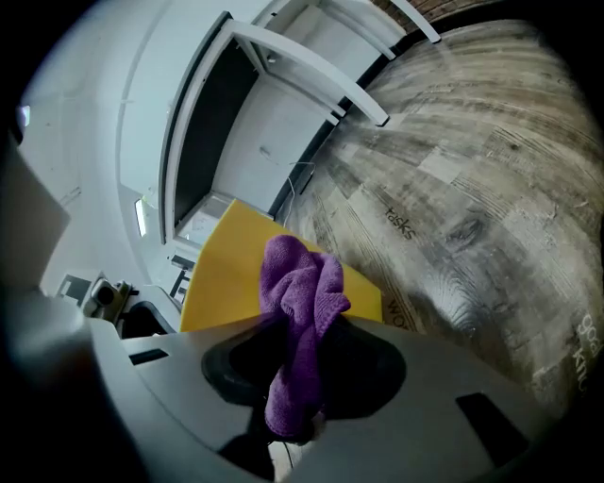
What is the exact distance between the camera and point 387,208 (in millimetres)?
318

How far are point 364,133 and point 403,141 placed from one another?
0.291m

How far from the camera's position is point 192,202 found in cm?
91.2

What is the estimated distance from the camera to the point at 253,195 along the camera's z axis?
1343 mm

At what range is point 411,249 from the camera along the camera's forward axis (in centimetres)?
23.6

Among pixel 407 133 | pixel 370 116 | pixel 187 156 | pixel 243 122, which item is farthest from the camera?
pixel 243 122

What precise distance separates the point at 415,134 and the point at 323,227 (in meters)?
0.440

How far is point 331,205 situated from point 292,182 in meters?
0.867

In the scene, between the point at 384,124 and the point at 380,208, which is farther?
the point at 384,124

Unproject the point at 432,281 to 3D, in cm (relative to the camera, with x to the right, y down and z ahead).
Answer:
(20.5, 6.1, 18.3)

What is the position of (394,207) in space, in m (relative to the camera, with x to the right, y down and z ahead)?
(0.208, -0.086, 0.299)

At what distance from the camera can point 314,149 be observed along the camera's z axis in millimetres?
1094

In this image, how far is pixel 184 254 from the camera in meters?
2.012

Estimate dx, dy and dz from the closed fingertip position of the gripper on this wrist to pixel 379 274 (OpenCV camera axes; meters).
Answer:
(0.162, 0.011, 0.172)

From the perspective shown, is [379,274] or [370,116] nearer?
[379,274]

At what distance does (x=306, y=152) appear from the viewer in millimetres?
1105

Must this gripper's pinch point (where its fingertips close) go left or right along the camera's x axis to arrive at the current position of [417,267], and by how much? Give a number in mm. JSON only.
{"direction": "right", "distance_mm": 204}

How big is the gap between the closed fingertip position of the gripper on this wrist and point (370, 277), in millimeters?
242

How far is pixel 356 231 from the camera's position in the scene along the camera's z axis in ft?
1.275

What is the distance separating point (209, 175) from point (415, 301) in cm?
145.3

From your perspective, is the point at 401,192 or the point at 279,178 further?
the point at 279,178

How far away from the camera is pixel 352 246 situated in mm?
380

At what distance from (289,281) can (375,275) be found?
0.800 ft

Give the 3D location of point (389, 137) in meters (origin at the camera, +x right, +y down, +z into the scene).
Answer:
(0.288, -0.370, 0.387)

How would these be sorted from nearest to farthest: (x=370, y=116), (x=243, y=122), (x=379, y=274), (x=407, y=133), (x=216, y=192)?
(x=379, y=274)
(x=407, y=133)
(x=370, y=116)
(x=243, y=122)
(x=216, y=192)

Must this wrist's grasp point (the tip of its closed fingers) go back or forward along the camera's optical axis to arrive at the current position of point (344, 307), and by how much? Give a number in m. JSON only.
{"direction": "back", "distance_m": 0.021}

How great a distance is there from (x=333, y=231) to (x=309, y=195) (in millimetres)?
443
